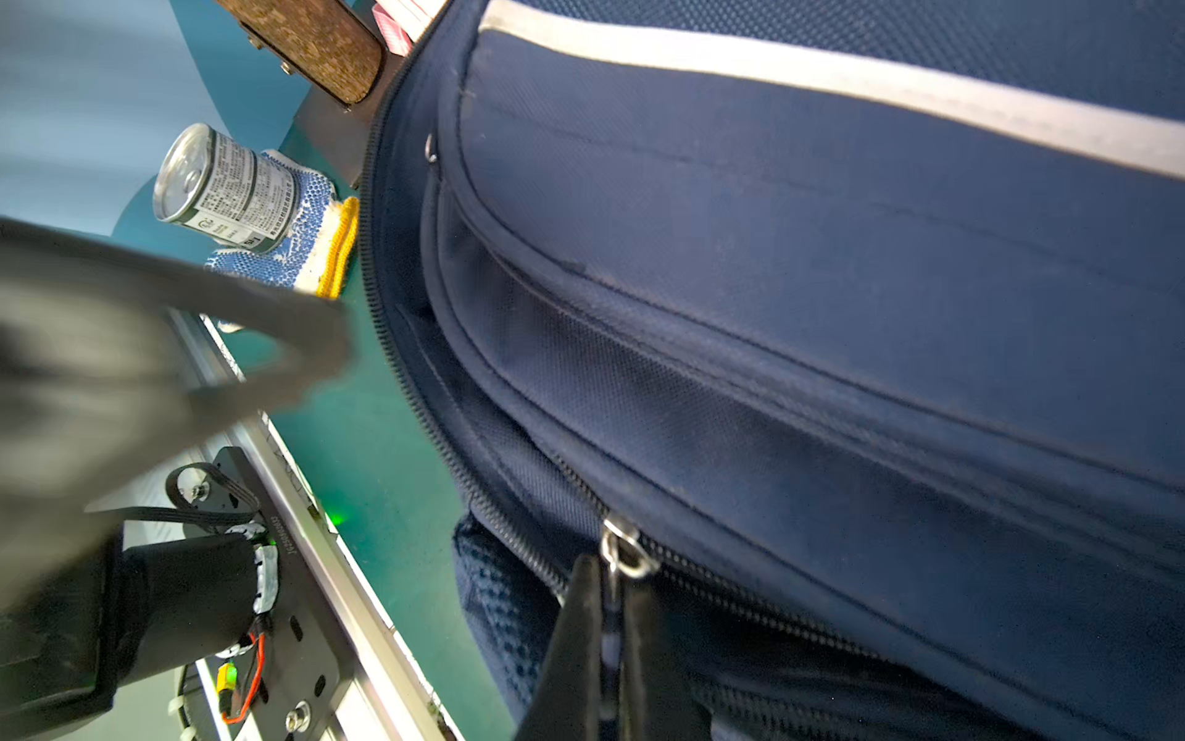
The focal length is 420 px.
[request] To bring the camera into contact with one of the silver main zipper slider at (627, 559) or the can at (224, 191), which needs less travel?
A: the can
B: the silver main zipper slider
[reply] B: the silver main zipper slider
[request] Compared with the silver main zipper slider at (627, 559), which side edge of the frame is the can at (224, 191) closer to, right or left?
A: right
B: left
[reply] B: left
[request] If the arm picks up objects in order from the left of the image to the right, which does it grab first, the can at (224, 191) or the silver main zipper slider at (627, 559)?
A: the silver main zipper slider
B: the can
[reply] B: the can
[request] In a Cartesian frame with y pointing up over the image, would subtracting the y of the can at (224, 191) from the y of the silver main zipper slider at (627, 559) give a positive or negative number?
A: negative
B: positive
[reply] A: negative
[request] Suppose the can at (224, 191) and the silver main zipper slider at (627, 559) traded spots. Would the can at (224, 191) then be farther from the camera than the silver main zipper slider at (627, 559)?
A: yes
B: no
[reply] B: no
